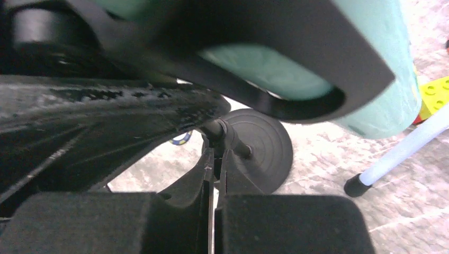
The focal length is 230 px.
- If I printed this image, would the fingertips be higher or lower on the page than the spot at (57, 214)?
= higher
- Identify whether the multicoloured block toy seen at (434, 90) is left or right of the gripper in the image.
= right
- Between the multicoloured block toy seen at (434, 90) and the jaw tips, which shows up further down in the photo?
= the jaw tips
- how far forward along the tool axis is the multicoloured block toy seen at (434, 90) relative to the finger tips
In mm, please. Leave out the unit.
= 88
